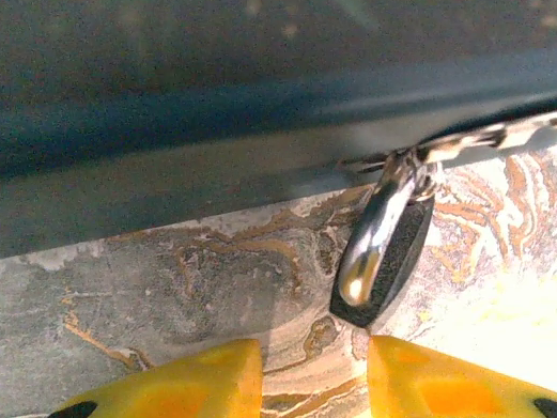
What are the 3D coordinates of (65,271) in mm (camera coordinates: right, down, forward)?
(-45, 13, 91)

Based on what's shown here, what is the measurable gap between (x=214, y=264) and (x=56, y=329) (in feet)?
0.113

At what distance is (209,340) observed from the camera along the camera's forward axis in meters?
0.095

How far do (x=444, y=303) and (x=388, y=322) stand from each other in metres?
0.017

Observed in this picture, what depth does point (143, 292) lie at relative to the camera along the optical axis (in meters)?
0.094

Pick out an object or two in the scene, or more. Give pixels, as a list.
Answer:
- padlock [380,251]

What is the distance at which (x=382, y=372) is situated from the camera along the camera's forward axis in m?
0.075

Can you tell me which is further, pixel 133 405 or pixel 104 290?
pixel 104 290

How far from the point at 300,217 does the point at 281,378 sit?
38mm

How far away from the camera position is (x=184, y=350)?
94mm

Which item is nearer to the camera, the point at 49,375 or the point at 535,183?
the point at 49,375

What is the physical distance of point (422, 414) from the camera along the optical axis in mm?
59

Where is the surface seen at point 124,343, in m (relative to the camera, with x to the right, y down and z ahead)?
(-0.033, 0.029, 0.092)

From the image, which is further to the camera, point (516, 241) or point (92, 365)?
point (516, 241)

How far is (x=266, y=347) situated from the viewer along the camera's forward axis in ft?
0.319

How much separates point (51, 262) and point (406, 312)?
0.272ft

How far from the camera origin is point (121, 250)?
9.4 centimetres

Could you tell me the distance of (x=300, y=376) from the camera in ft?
0.321
